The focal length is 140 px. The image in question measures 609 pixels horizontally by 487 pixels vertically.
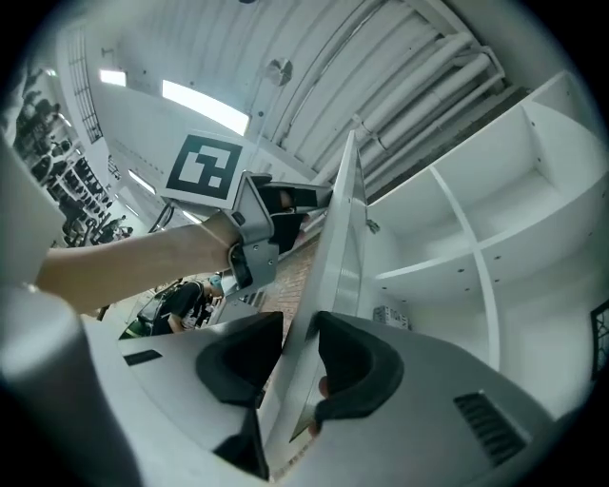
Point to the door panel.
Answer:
(341,227)

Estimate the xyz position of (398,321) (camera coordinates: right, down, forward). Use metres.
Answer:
(0.274, 0.235, 0.337)

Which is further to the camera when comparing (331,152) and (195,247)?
(331,152)

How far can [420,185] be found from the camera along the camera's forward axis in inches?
14.99

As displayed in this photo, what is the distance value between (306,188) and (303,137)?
147.4 centimetres

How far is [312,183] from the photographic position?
123.8cm

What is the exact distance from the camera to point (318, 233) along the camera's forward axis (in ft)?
5.88

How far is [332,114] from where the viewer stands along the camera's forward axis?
39.89 inches

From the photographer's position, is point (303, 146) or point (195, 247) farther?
point (303, 146)

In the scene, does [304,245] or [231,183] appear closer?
[231,183]

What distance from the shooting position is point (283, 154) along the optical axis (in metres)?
1.38

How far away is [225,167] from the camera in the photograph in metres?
0.10

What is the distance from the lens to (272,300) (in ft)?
6.23

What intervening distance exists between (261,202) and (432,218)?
63.4 centimetres

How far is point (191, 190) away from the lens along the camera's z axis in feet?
0.28

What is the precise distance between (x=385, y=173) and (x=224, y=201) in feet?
4.09

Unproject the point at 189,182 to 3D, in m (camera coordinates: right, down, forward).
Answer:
(-0.083, -0.043, 0.085)

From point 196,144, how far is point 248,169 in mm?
2003
